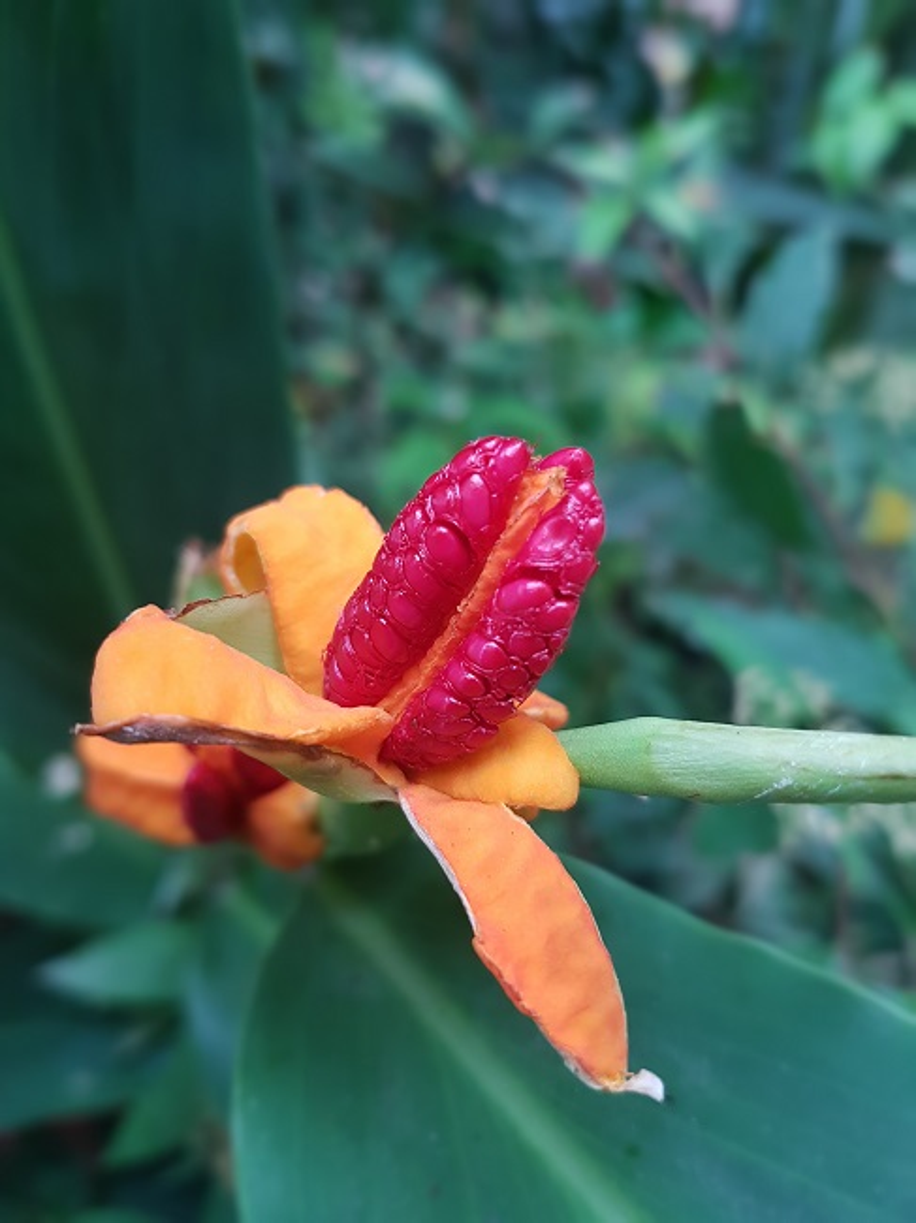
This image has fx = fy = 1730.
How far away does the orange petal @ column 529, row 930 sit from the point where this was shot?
12.4 cm
